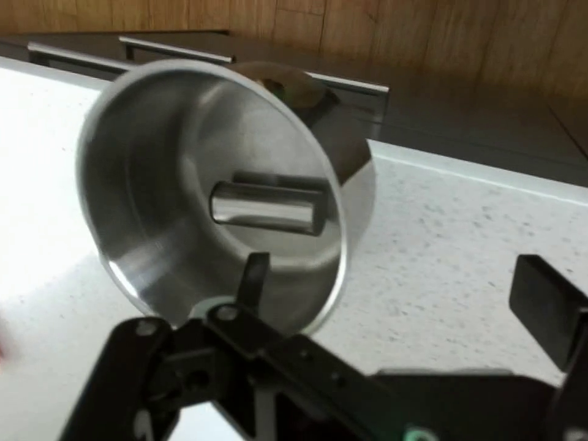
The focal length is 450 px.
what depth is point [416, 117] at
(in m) 0.52 m.
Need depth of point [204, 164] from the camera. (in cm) Around 35 cm.
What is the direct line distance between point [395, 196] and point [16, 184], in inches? Straight line: 14 in.
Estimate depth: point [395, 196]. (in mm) I'd say 307 mm.
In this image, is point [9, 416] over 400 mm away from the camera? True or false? true
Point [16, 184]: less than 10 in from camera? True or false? false
